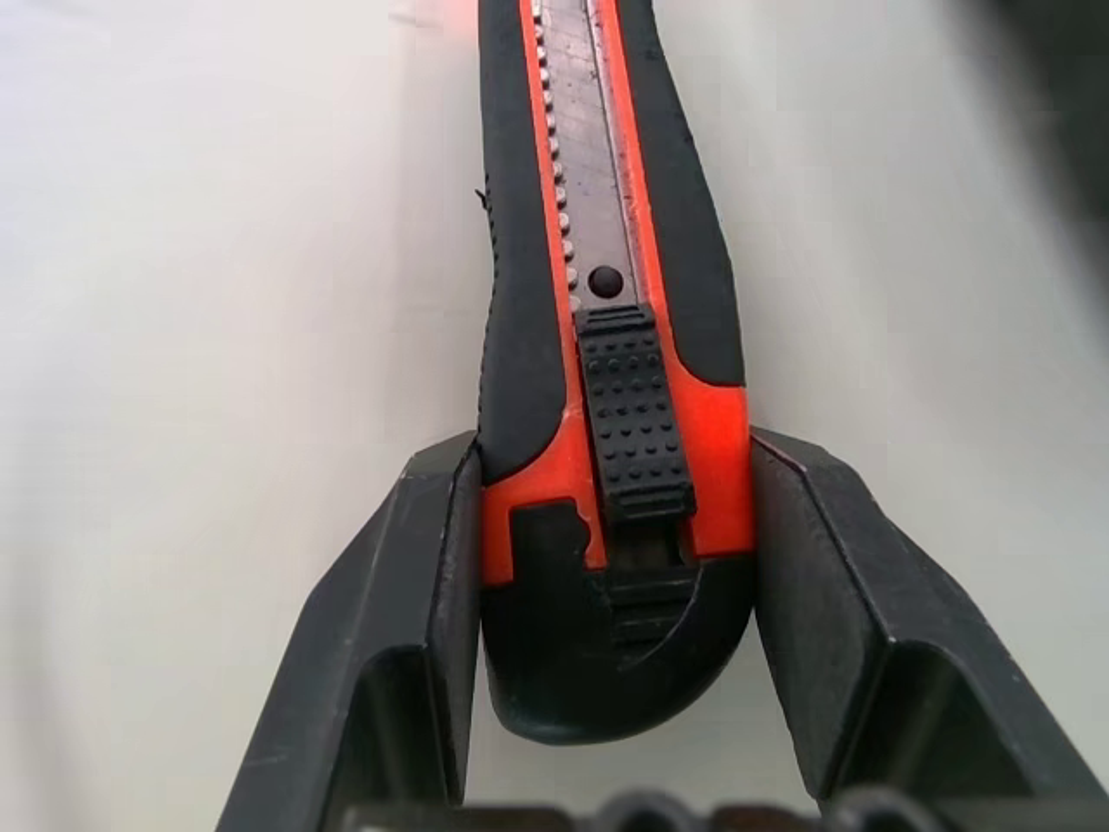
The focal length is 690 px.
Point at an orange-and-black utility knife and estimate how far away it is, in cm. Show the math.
Location: (614, 441)
Endpoints: (482, 372), (742, 367)
Apparent span = √((742 − 482)² + (372 − 367)²) = 260 px
True span ≈ 3.3 cm
Depth = focal length × true span ÷ apparent span = 690 × 3.3 ÷ 260 = 8.8 cm
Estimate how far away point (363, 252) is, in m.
0.114
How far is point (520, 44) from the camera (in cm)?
10.4
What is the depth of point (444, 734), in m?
0.064
